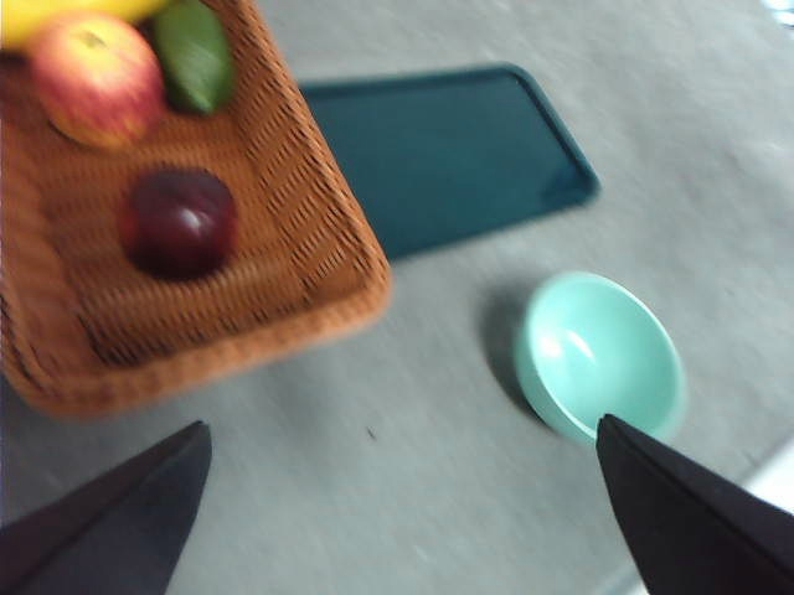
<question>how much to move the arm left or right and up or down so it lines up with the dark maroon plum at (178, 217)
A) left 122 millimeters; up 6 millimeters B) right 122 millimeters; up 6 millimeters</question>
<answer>A)</answer>
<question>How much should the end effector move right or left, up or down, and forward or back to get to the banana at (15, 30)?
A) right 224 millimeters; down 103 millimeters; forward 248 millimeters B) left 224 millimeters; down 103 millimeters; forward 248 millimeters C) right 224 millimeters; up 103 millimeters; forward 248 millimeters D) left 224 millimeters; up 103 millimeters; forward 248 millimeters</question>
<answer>D)</answer>
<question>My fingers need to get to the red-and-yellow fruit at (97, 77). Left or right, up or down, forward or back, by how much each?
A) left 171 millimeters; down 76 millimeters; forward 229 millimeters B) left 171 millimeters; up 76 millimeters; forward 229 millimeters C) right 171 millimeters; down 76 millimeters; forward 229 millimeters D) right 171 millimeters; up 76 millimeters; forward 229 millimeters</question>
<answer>B)</answer>
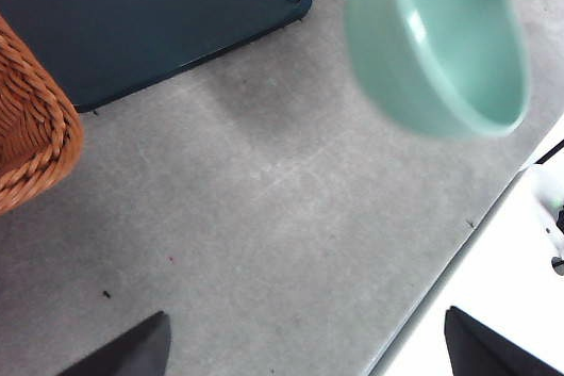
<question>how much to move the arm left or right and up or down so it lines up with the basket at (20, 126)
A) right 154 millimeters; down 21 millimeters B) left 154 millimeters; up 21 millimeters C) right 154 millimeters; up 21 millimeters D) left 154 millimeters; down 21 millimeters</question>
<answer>B)</answer>
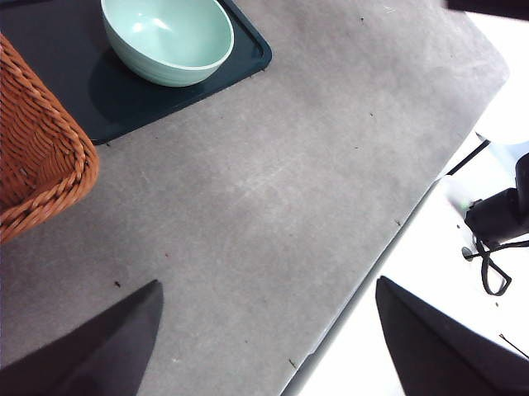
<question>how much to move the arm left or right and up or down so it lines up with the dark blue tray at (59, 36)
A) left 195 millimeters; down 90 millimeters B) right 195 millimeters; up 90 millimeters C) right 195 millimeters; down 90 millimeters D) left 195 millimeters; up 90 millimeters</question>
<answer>D)</answer>
